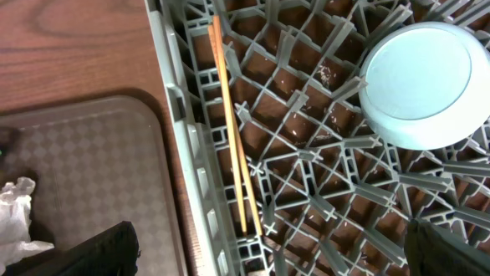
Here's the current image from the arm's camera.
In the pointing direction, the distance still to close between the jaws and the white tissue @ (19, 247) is 15.3 centimeters.
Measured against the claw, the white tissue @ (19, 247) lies left.
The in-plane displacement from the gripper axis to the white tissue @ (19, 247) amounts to 27.7 centimeters to the left and 16.0 centimeters down.
